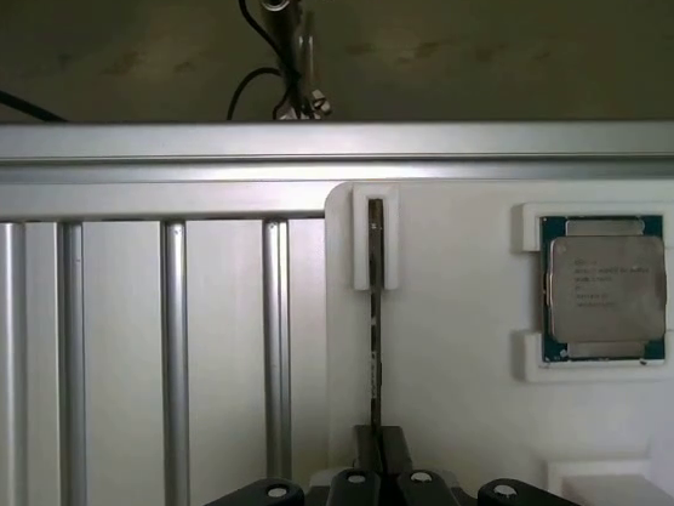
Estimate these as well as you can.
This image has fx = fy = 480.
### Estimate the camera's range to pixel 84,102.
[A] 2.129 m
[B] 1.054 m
B

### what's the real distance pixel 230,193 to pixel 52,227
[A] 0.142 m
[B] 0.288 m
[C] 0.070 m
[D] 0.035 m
C

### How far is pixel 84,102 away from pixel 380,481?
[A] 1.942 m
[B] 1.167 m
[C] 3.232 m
B

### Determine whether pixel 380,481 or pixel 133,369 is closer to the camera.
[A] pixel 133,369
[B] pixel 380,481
B

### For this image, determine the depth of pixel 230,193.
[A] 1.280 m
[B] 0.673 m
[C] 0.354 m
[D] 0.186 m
D

